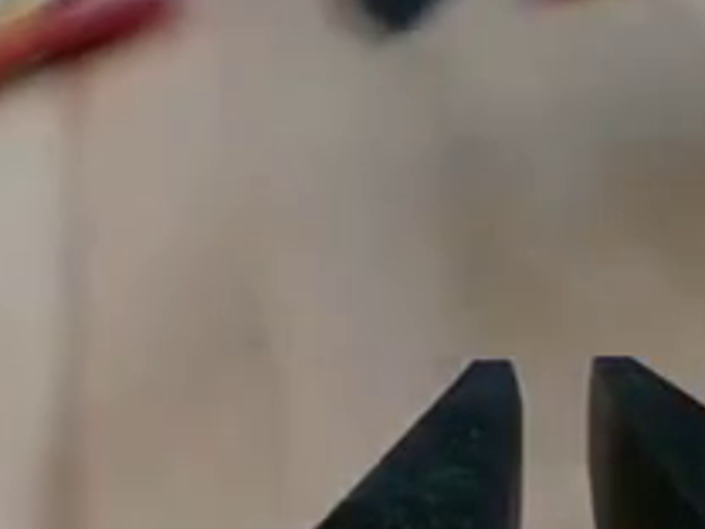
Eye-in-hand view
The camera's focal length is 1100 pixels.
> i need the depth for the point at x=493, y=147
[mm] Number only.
283
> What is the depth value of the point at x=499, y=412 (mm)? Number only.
91
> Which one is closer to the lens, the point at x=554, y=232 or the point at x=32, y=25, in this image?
point at x=554, y=232
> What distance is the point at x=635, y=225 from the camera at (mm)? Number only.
250
